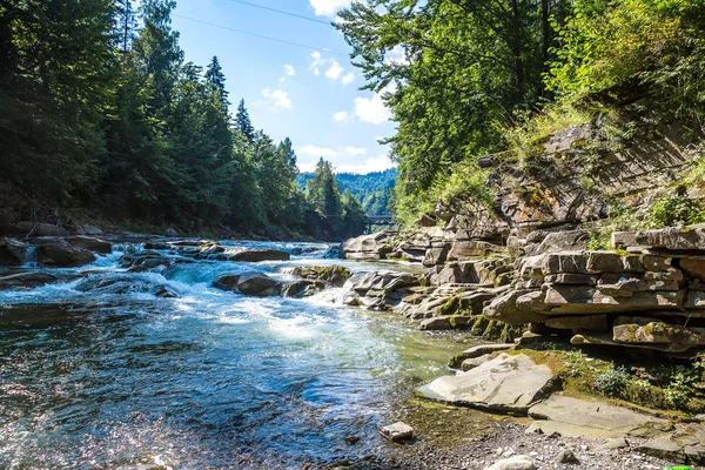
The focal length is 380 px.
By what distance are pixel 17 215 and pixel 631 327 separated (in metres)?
25.2

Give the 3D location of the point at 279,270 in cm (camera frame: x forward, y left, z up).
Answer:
(1588, 308, -150)

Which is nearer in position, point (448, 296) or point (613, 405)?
point (613, 405)

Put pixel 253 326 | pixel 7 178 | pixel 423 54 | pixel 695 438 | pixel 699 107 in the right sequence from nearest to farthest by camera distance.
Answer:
pixel 695 438 < pixel 699 107 < pixel 253 326 < pixel 423 54 < pixel 7 178

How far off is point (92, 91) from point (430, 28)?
1642cm

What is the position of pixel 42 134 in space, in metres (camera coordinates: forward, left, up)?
(17.91, 14.62, 4.74)

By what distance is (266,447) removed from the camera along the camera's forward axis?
137 inches

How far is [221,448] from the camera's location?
3459 mm

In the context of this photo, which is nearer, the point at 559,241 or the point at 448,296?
the point at 559,241

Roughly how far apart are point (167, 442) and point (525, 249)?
7425mm

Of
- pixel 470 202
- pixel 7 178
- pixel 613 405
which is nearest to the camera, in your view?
pixel 613 405

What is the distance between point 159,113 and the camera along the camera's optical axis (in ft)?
124

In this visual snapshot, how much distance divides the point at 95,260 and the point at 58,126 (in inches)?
271

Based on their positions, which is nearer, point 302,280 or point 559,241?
point 559,241

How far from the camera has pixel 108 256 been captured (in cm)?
1758

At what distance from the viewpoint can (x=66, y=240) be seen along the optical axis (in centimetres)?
1775

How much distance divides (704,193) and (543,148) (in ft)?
12.9

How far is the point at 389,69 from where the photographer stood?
15.6 meters

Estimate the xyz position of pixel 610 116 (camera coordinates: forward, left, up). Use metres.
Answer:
(7.02, -4.77, 2.18)

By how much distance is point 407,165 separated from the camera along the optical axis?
64.0 ft

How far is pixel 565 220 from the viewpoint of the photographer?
25.5 feet

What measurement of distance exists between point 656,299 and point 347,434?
3714 mm

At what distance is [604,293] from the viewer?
4.57 m
